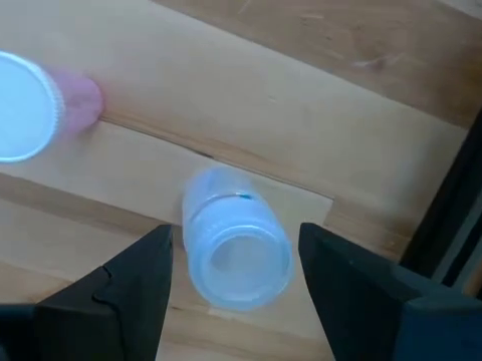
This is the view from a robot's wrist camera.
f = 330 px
the pink bottle up/down offset (gripper frame):
Up: 0.046 m.
lateral gap to the pink bottle:
Left: 0.057 m.
